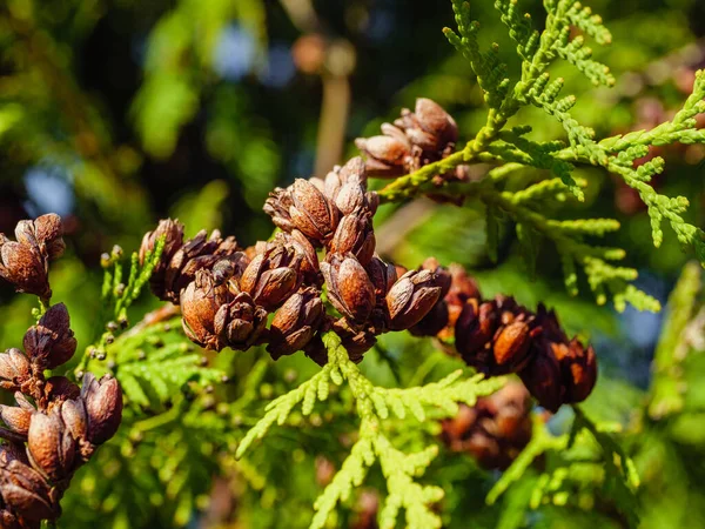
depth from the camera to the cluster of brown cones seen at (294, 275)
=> about 0.149 metres
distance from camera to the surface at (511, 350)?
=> about 0.169 metres
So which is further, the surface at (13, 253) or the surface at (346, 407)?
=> the surface at (346, 407)
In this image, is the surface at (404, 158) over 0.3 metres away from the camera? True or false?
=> false
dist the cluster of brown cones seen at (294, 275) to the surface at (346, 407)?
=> about 0.060 metres
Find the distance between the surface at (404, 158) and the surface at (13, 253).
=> about 0.060 metres
